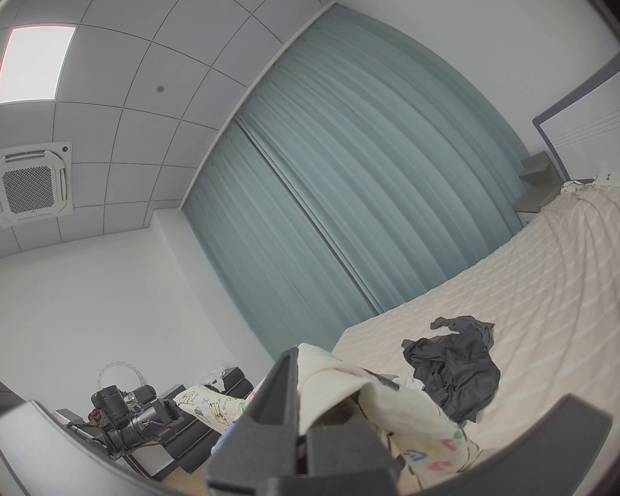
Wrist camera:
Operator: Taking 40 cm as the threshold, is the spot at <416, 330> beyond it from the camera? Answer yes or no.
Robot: yes
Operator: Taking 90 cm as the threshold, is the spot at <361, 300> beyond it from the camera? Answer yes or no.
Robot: yes
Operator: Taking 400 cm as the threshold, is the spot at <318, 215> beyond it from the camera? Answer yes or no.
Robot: no
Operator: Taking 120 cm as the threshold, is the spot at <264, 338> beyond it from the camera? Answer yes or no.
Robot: yes
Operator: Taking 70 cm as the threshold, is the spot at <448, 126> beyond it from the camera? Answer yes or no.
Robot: yes
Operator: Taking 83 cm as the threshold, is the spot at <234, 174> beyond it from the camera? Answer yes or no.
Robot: yes
